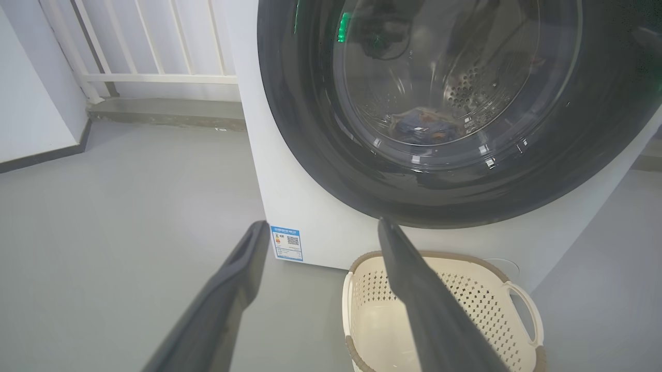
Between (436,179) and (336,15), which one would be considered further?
(436,179)

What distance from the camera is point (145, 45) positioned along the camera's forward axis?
115.8 centimetres

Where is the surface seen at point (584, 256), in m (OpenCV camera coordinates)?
(0.695, 0.160, 0.670)

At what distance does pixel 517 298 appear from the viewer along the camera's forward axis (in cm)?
45.3

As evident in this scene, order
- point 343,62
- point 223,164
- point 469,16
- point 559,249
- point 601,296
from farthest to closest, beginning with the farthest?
point 223,164 → point 601,296 → point 559,249 → point 343,62 → point 469,16

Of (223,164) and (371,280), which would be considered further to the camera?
(223,164)

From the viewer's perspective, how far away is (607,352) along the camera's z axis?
46.8cm

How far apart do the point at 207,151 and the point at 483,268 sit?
3.772 ft

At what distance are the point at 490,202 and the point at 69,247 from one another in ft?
3.557

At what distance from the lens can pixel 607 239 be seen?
0.719m

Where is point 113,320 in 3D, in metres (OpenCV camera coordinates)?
(-0.491, 0.271, 0.532)

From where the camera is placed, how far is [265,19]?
11.85 inches

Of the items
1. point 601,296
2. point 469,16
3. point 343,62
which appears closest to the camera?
point 469,16

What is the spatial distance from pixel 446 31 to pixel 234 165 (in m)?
0.935

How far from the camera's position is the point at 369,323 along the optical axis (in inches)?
21.01

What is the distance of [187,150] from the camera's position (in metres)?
1.166

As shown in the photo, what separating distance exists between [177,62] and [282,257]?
1168 mm

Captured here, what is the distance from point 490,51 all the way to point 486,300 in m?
0.432

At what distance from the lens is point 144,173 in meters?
1.026

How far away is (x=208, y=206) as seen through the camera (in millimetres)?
856

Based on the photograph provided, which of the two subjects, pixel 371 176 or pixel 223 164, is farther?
pixel 223 164

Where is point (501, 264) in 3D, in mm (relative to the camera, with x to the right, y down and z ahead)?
(336, 133, 496)

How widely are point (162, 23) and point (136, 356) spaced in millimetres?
1320
